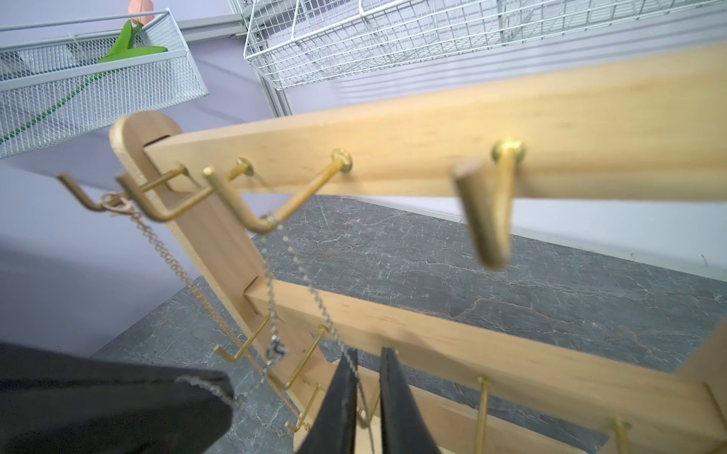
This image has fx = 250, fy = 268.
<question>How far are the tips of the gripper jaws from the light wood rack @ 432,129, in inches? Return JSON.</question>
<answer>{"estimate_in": 3.2}</answer>
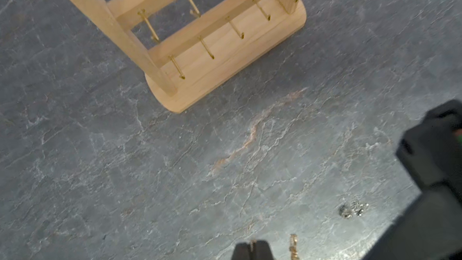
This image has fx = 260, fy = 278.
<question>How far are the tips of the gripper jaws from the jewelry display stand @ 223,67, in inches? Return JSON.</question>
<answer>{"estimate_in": 12.0}</answer>
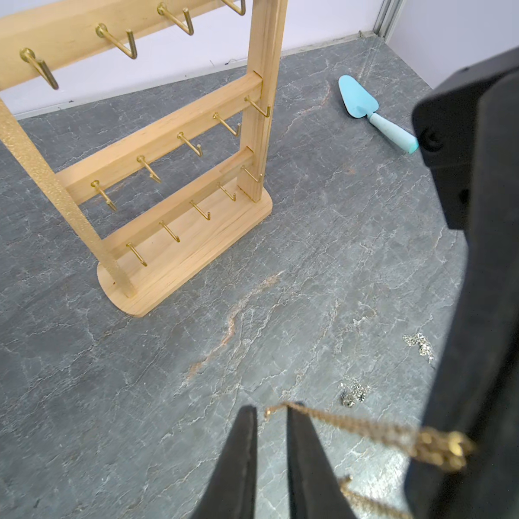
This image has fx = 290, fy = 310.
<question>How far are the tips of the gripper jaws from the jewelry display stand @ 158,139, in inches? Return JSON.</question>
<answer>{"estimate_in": 8.8}</answer>
